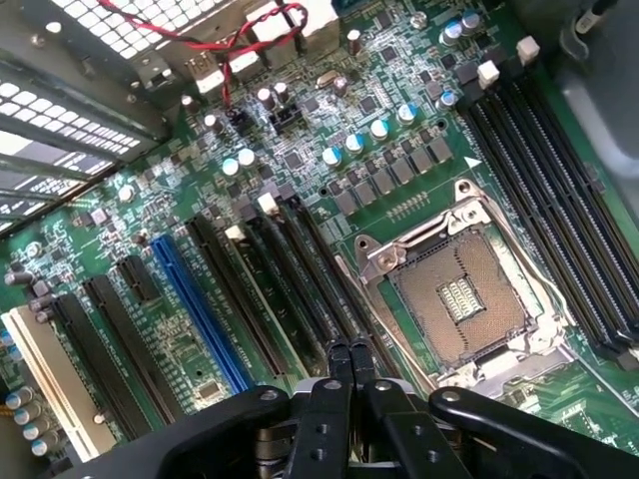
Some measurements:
In this picture, how far from the camera is pixel column 479, row 96? -> 17.1 centimetres
Please compute the straight-line distance between pixel column 256, row 211 and pixel column 479, row 242. -> 10.9 centimetres
Pixel column 198, row 368 — depth? -> 20.3 centimetres
How far does the camera sit from pixel column 562, row 43? -> 17.3 centimetres
